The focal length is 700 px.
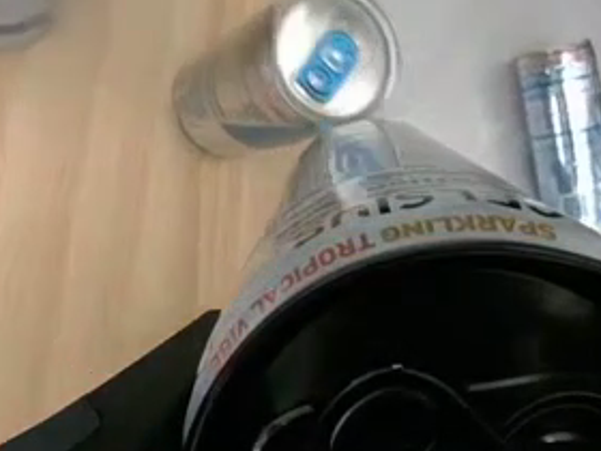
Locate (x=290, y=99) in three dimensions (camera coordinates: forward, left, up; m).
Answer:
(0.234, 0.003, 0.042)

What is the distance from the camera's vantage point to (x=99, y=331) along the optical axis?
1.117 ft

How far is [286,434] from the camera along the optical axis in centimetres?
7.1

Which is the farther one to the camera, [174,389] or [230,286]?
[230,286]

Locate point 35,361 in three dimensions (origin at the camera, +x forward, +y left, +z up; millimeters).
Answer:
(330, 123, -63)

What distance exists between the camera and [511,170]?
492 millimetres

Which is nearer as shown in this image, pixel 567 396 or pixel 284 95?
pixel 567 396

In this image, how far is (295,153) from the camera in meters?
0.382

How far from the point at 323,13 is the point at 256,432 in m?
0.191

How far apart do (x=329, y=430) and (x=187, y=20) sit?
0.319 meters

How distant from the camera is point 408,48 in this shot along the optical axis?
456 millimetres

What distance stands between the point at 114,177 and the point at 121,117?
3.0 cm

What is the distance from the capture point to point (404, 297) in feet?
0.228

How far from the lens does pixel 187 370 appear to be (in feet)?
0.274

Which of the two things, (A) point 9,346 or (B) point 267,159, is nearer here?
(A) point 9,346

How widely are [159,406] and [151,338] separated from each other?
0.286 metres

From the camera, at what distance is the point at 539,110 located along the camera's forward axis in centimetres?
45.9
